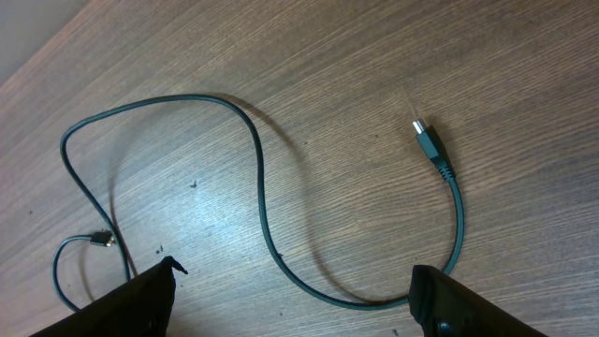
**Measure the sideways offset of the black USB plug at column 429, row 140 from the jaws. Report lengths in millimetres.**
97 mm to the right, approximately.

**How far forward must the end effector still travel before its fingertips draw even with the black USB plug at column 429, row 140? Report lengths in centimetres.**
About 14.1 cm.

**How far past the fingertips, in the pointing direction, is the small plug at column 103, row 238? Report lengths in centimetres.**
Something like 22.5 cm.

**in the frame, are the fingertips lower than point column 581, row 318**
No.

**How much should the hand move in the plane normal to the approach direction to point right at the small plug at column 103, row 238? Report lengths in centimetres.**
Shift 23.7 cm to the left and 15.9 cm down.

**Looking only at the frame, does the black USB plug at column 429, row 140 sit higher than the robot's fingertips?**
Yes.

